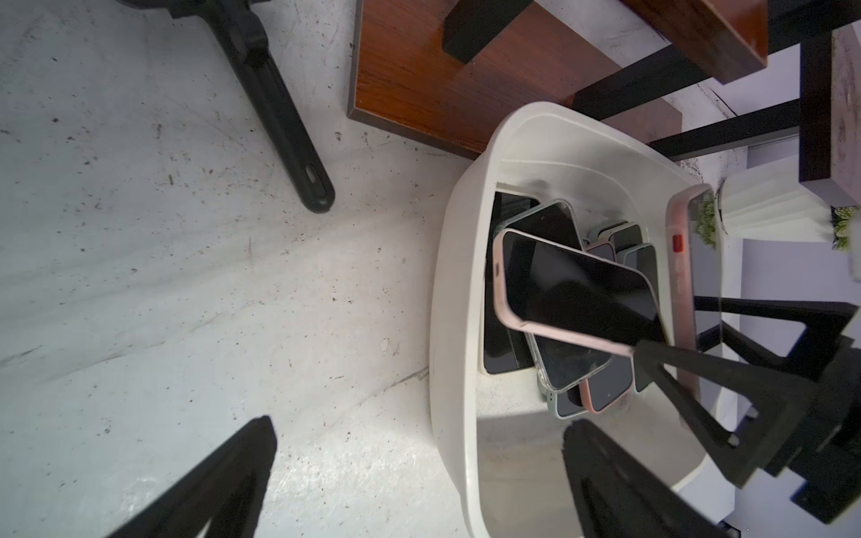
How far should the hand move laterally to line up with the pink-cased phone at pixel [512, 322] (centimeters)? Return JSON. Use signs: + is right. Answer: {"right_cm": 6.2}
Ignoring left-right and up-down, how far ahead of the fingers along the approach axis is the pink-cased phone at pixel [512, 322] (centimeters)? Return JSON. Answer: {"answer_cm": 11.0}
